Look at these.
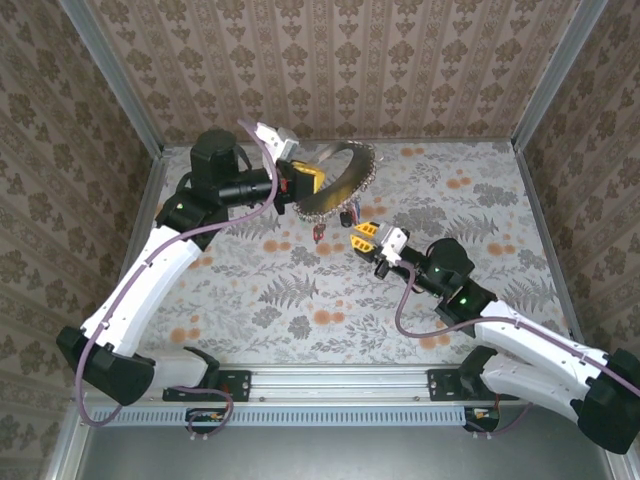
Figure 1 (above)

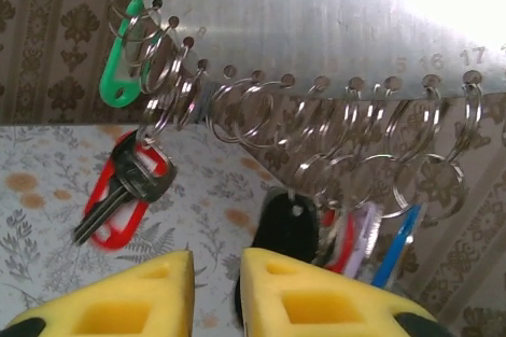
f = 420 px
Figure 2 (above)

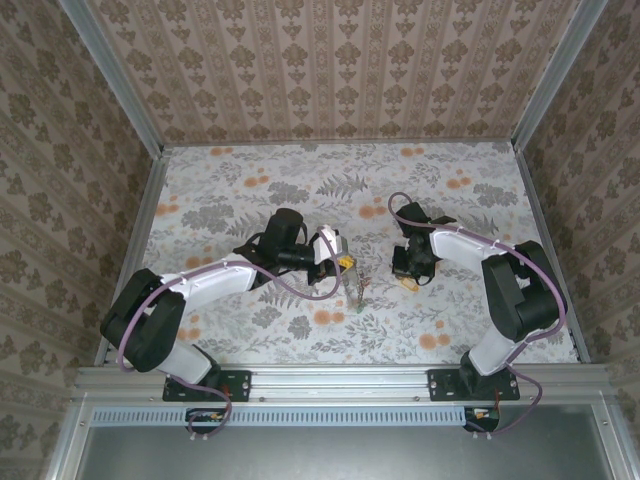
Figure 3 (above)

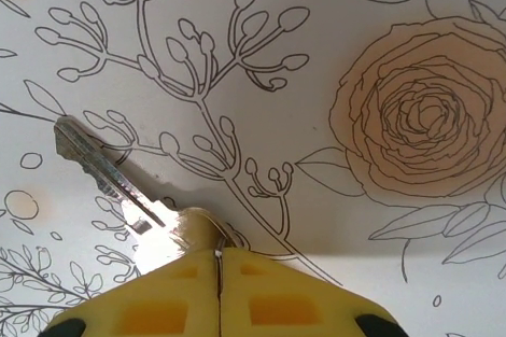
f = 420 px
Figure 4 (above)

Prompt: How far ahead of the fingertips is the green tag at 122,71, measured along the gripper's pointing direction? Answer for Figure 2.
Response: around 3in

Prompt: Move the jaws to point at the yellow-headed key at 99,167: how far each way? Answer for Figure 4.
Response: 1in to the left, 1in up

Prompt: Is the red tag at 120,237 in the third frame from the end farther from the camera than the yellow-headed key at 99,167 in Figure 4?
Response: yep

